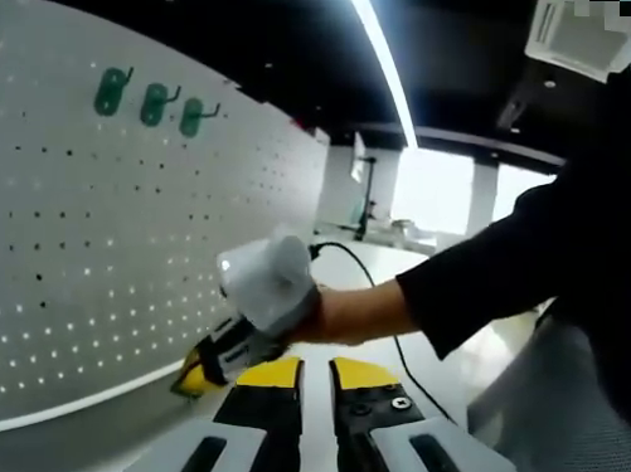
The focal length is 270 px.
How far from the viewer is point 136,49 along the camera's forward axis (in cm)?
15.9

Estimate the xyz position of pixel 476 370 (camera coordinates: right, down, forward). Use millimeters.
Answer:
(300, 251, 386)

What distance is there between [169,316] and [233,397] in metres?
0.255

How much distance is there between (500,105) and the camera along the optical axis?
109.95 inches

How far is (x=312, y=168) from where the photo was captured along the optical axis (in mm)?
540

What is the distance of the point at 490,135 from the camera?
12.294 feet

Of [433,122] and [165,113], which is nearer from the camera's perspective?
[165,113]

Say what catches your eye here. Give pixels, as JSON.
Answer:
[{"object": "white pegboard", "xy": [56, 252]}]

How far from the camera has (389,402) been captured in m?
0.072

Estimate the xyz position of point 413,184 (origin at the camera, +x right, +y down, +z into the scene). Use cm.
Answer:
(193.0, -100.8, 494.6)

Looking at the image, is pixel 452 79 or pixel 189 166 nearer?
pixel 189 166

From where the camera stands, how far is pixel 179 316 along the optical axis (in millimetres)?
292

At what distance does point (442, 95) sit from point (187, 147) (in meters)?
4.007

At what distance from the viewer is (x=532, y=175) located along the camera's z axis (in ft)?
12.666

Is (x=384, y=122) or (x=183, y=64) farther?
(x=384, y=122)

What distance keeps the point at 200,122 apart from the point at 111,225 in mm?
149

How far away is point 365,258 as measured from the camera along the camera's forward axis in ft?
4.476

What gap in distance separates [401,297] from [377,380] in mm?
169
